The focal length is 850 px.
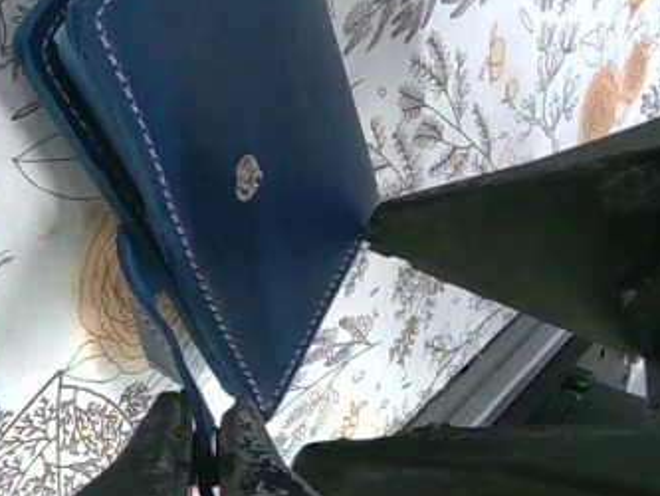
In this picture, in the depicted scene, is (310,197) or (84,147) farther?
(310,197)

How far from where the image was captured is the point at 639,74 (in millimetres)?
415

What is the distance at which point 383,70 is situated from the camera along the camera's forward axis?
24.3 cm

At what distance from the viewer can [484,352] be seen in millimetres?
351

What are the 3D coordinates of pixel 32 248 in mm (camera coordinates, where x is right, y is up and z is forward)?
(-57, 0, 157)

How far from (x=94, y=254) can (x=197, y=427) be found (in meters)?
0.050

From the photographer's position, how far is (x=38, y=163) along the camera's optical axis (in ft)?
0.506

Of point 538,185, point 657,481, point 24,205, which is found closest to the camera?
point 657,481

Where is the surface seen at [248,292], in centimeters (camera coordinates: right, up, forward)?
(-1.7, -0.9, 17.2)

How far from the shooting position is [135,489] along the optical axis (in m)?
0.095

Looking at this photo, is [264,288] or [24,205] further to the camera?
[264,288]

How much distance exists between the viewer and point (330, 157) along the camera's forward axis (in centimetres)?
19.5

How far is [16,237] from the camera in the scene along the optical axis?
15.3cm

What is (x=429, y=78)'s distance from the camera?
264 mm

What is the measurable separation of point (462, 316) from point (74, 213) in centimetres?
19.0

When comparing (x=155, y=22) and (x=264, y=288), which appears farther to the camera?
(x=264, y=288)

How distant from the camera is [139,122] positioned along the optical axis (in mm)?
134

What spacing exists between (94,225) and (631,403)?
29.3cm

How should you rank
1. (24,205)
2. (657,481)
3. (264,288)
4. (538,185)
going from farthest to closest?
(538,185), (264,288), (24,205), (657,481)

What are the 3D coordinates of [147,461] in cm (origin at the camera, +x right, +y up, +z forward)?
(-2.3, -2.7, 10.5)

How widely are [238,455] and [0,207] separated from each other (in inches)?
2.81

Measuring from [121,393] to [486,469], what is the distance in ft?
0.281

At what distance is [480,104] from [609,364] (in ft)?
0.675
